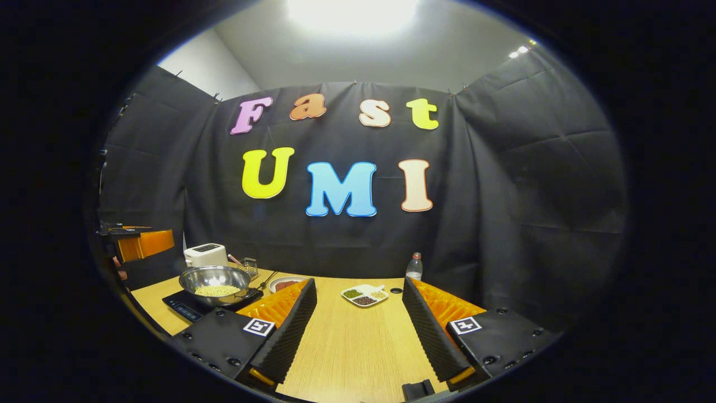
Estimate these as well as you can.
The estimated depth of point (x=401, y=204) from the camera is 0.89 meters.
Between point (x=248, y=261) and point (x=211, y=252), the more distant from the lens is point (x=248, y=261).
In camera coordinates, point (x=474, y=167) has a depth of 0.83 meters.
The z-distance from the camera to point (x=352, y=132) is 0.92 meters.
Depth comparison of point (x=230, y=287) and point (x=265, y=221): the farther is point (x=265, y=221).
